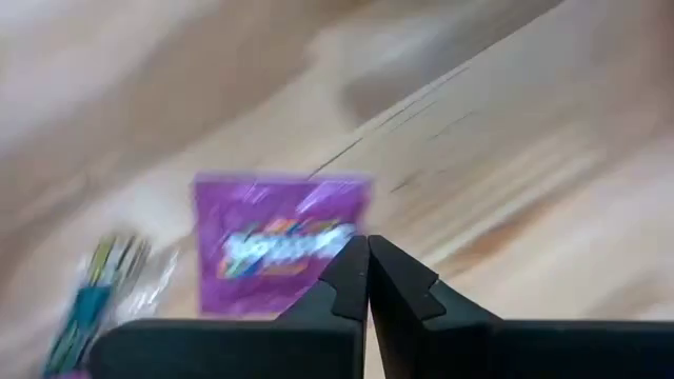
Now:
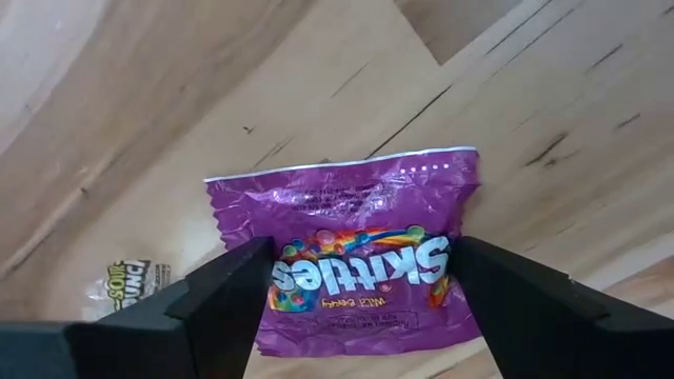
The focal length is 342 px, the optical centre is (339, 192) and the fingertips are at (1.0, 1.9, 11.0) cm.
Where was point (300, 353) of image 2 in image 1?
[236, 309]
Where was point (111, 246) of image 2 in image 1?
[102, 222]
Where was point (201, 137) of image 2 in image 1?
[192, 156]
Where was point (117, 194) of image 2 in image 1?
[116, 186]
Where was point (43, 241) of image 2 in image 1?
[42, 216]
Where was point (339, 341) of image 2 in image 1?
[266, 299]
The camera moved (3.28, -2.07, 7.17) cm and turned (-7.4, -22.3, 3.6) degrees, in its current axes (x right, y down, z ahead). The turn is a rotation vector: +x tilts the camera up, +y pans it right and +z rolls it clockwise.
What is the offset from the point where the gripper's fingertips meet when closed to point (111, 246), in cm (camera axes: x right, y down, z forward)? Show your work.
Match in image 1: (102, 222)
Lens distortion: small
Corrected for the turn = (102, 222) rotated by (7.4, 22.3, -3.6) degrees = (265, 185)
Parallax in x = 265 - 111 = 154 px
Pixels from centre = 265 - 339 = -74 px
Depth = (focal length * move right - pixels from centre * move ahead) / parallax = (342 * 3.28 - (-74) * 7.17) / 154 = (1121.76 - (-530.58)) / 154 = 1652.34 / 154 = 10.7 cm
Right of the camera = (x - centre x) * depth / focal length = (111 - 339) * 10.7 / 342 = -7.1 cm
Down from the camera = (y - centre y) * depth / focal length = (246 - 192) * 10.7 / 342 = 1.7 cm
Offset = (right, down, depth) - fingertips = (-7.1, 1.7, 10.7) - (1.0, 1.9, 11.0) = (-8.1, -0.2, -0.3) cm
Between the fingers? no
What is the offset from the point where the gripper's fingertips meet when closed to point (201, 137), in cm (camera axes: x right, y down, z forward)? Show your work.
Match in image 1: (192, 156)
Lens distortion: small
Corrected for the turn = (192, 156) rotated by (7.4, 22.3, -3.6) degrees = (329, 120)
Parallax in x = 329 - 201 = 128 px
Pixels from centre = 329 - 339 = -10 px
Depth = (focal length * move right - pixels from centre * move ahead) / parallax = (342 * 3.28 - (-10) * 7.17) / 128 = (1121.76 - (-71.7)) / 128 = 1193.46 / 128 = 9.3 cm
Right of the camera = (x - centre x) * depth / focal length = (201 - 339) * 9.3 / 342 = -3.8 cm
Down from the camera = (y - centre y) * depth / focal length = (137 - 192) * 9.3 / 342 = -1.5 cm
Offset = (right, down, depth) - fingertips = (-3.8, -1.5, 9.3) - (1.0, 1.9, 11.0) = (-4.8, -3.4, -1.7) cm
Between the fingers? no
